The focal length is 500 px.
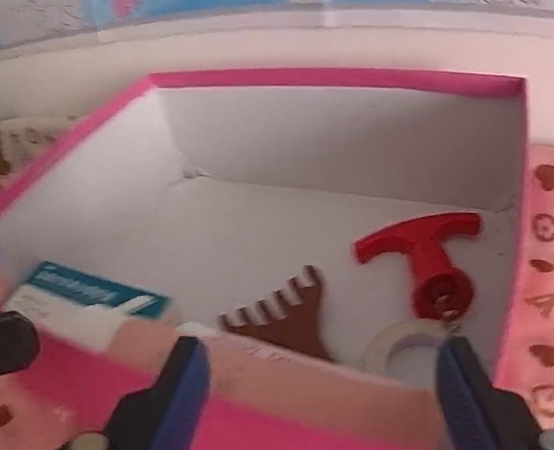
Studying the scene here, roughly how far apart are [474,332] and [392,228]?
9.5 cm

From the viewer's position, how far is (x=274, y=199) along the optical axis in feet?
1.29

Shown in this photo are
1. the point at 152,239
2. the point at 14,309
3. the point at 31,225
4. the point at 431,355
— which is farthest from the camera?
the point at 152,239

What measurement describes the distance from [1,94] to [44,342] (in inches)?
21.51

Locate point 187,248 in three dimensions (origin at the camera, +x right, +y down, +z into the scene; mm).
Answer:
(-67, 17, 367)

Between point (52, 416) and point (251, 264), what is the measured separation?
0.17m

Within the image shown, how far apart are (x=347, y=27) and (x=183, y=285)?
0.22m

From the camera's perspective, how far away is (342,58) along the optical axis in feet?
1.15

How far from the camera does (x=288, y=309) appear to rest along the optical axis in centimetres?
28.5

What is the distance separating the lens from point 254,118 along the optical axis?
0.37 m

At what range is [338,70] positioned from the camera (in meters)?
0.32

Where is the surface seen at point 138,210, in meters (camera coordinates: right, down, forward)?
(-0.117, -0.012, 0.404)

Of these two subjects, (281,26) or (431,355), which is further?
(281,26)

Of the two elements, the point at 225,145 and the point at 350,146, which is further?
the point at 225,145

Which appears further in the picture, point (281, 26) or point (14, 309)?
point (281, 26)

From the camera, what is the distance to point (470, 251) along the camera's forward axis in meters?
0.30

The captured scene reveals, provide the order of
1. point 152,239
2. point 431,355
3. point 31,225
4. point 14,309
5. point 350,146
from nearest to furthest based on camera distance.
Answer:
1. point 431,355
2. point 14,309
3. point 31,225
4. point 350,146
5. point 152,239

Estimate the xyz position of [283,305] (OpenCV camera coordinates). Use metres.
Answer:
(0.003, 0.047, 0.288)

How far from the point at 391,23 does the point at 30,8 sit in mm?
408

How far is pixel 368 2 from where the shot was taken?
1.033ft

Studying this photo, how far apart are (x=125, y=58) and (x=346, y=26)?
232 mm

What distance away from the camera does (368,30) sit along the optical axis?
1.078ft

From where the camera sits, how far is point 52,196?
1.049 feet
